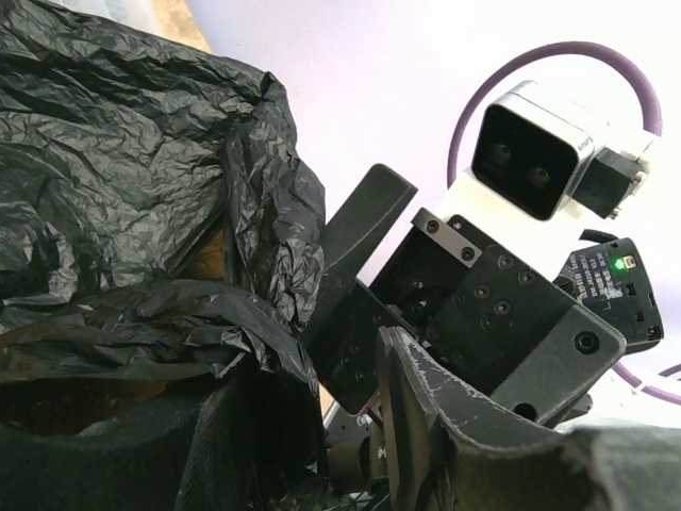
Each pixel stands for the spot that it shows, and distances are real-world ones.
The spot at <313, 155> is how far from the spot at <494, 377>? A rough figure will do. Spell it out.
twenty-four inches

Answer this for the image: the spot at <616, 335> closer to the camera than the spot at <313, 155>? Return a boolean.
true

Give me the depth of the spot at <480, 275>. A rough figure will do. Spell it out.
seven inches

